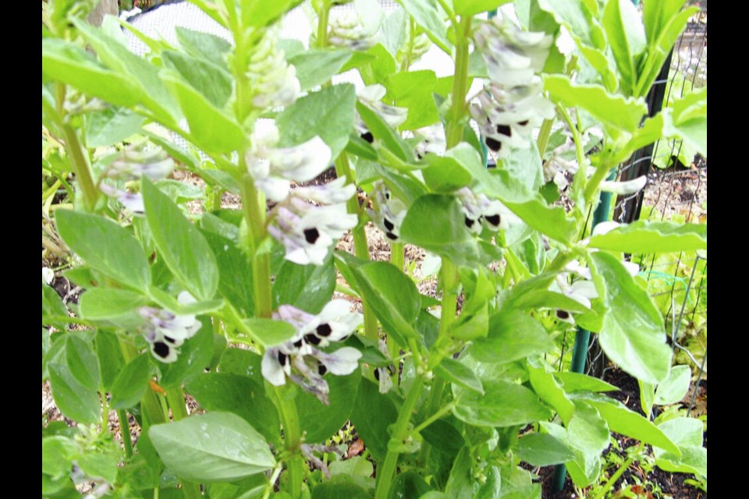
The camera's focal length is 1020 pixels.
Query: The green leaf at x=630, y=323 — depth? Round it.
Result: It's roughly 64 cm from the lens.
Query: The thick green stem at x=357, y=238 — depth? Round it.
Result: It's roughly 84 cm from the lens.
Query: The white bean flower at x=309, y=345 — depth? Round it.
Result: It's roughly 66 cm from the lens.
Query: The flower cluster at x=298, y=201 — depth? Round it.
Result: It's roughly 61 cm from the lens.
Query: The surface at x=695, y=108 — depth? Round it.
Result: It's roughly 59 cm from the lens.
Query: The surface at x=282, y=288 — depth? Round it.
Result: It's roughly 71 cm from the lens.
